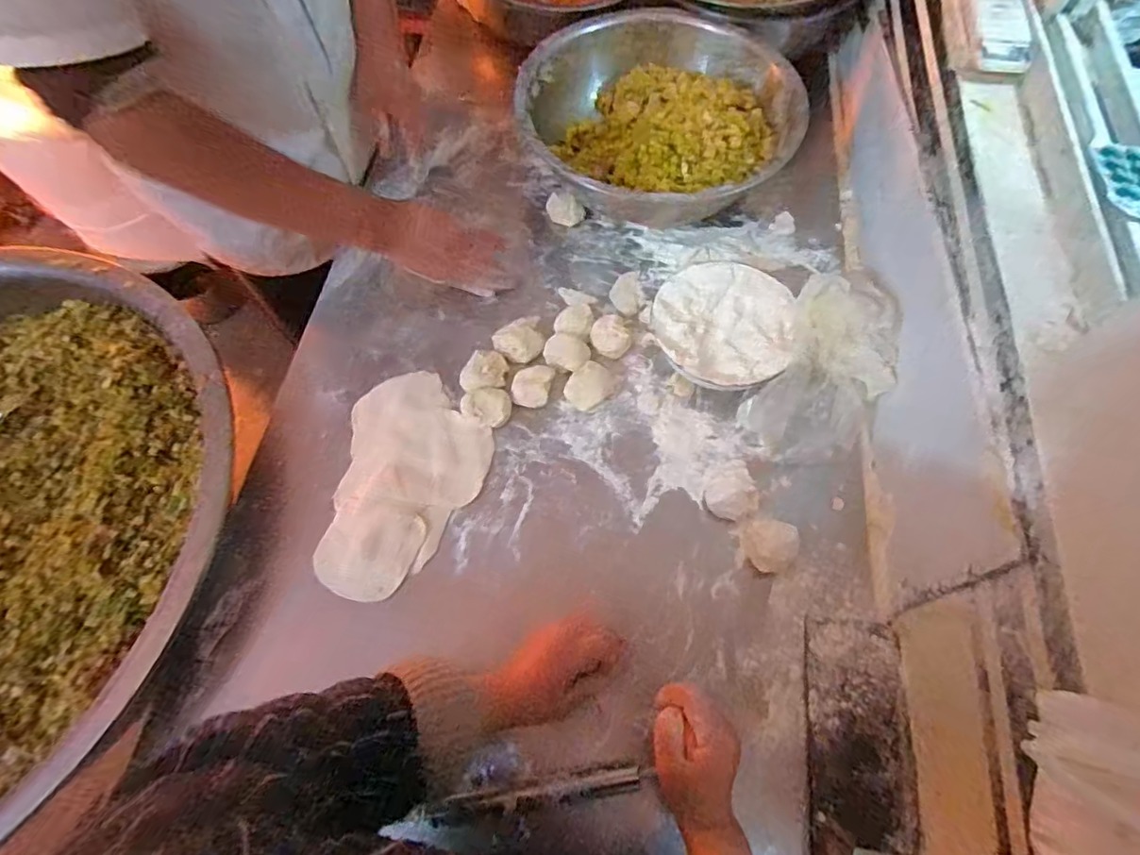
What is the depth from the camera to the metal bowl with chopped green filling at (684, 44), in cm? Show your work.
Edges: (513, 116), (809, 116)
True size parallel to the image plane ≈ 42.1 cm
Size in the image = 809 − 513 = 296 px
Focal length ≈ 570 px
Distance from the camera = focal length × true size ÷ size in the image = 570 × 42.1 ÷ 296 = 81.1 cm
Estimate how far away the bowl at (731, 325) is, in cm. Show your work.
Edges: (648, 325), (795, 325)
True size parallel to the image plane ≈ 17.6 cm
Size in the image = 795 − 648 = 147 px
Distance from the camera = focal length × true size ÷ size in the image = 570 × 17.6 ÷ 147 = 68.2 cm
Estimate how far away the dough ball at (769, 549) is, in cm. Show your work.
Edges: (740, 545), (800, 545)
True size parallel to the image plane ≈ 6.4 cm
Size in the image = 800 − 740 = 60 px
Distance from the camera = focal length × true size ÷ size in the image = 570 × 6.4 ÷ 60 = 60.8 cm
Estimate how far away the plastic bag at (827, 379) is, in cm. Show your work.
Edges: (871, 280), (777, 462)
True size parallel to the image plane ≈ 23.0 cm
Size in the image = √((871 − 777)² + (462 − 280)²) = 205 px
Distance from the camera = focal length × true size ÷ size in the image = 570 × 23.0 ÷ 205 = 64.0 cm
